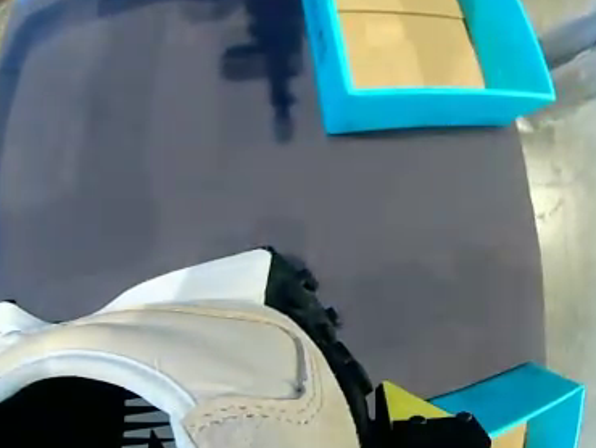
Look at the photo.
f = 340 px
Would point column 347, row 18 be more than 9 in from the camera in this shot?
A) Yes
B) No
A)
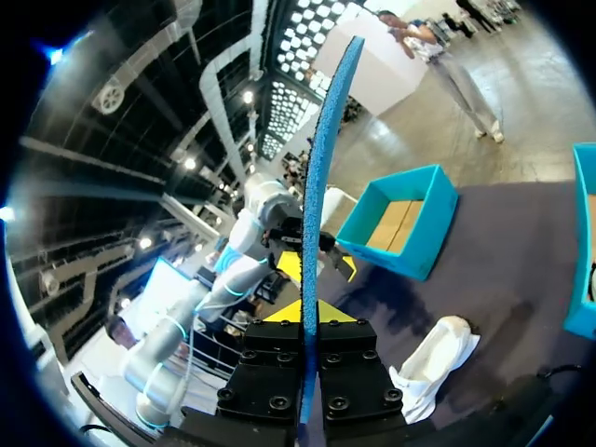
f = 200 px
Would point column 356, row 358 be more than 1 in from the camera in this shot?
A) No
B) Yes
B)
